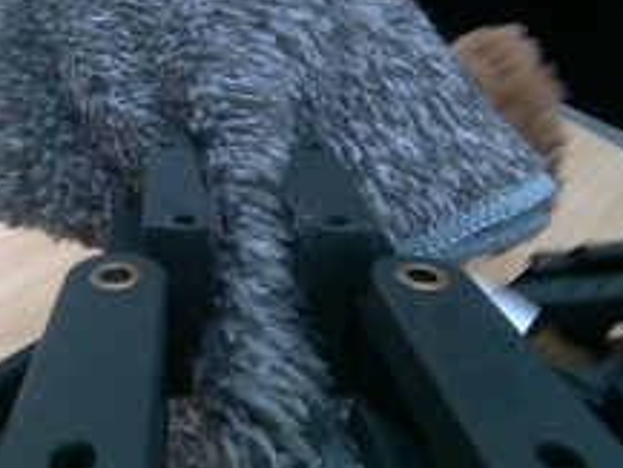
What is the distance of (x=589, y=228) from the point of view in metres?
0.421

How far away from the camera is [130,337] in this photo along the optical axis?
6.4 cm

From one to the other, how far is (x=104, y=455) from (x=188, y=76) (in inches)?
3.11

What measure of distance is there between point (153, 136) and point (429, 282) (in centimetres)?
5.5

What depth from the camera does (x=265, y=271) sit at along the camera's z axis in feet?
0.294

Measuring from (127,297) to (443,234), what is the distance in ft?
0.209

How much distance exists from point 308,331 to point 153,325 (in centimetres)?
2.7

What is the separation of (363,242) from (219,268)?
0.021 metres

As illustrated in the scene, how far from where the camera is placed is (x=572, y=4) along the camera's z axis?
1132 millimetres

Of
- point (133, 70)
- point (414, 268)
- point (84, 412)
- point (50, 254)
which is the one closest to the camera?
point (84, 412)

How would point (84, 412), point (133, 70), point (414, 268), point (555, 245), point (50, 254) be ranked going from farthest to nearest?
1. point (555, 245)
2. point (50, 254)
3. point (133, 70)
4. point (414, 268)
5. point (84, 412)

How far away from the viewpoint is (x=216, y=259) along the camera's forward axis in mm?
90

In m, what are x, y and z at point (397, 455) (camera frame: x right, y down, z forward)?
(0.009, 0.025, 0.075)

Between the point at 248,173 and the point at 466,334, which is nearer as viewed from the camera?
the point at 466,334

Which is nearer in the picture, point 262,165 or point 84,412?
point 84,412

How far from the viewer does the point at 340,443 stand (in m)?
0.083

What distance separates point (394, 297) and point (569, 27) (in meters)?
1.210

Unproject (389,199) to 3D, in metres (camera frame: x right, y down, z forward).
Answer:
(0.013, -0.006, 0.116)

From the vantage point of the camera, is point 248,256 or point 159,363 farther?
point 248,256

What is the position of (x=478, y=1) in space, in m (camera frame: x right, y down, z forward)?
(0.317, -0.454, 1.262)

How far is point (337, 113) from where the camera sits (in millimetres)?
120

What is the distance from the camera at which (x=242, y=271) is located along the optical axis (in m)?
0.089

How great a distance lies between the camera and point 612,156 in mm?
478
